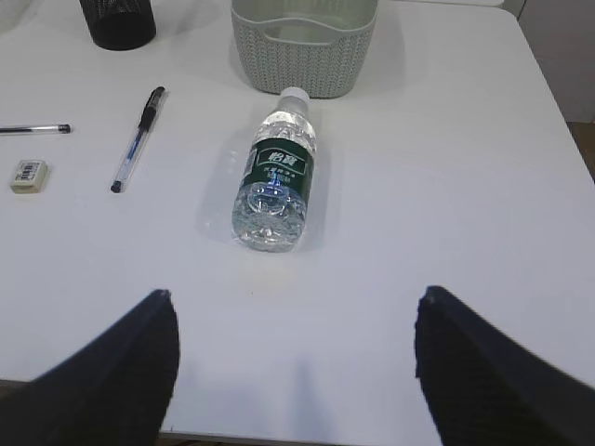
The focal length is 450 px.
Is the shortest distance from the bottle cap at <294, 92> to the gripper's pointing ray at most 30 millimeters?
Answer: Yes.
is the small white barcoded block at <28, 178> down or up from the bottle cap at <294, 92> in the photo? one word answer
Answer: Down.
which way from the jaws is the small white barcoded block at <28, 178> in the image, right or left?
Answer: Left.
